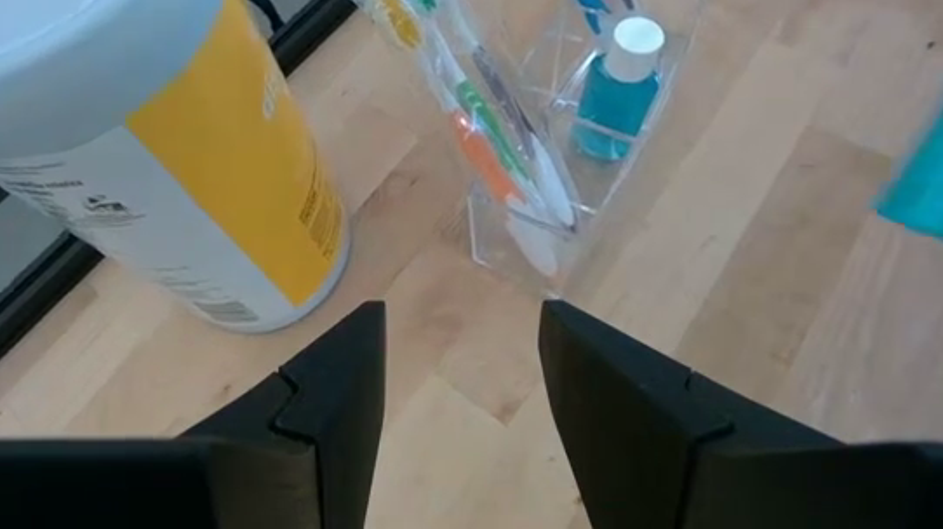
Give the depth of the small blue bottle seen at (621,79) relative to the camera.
About 10.5 in.
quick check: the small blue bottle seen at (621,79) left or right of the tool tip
Right.
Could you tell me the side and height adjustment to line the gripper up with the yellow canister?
Left 3.7 in, up 2.0 in.
